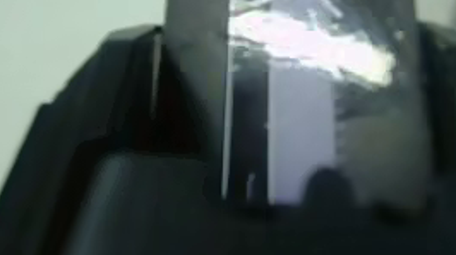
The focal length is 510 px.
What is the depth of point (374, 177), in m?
0.084
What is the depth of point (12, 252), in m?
0.062
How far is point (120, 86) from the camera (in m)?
0.085
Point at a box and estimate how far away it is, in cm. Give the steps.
Location: (292, 41)
Edge pixels: (165, 30), (412, 2)
Apparent size = sqrt((412 - 165)^2 + (30 - 2)^2) = 249 px
True size ≈ 5.0 cm
Distance from the camera = focal length * true size / apparent size = 510 * 5.0 / 249 = 10.2 cm
